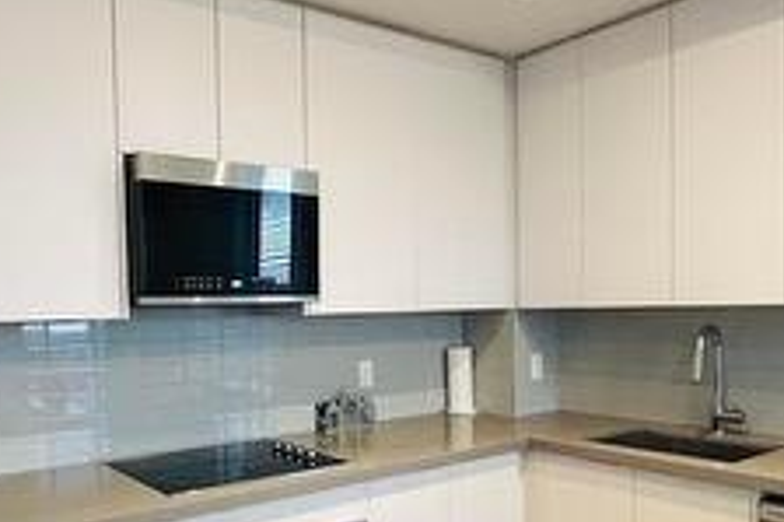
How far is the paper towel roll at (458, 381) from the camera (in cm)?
319.5
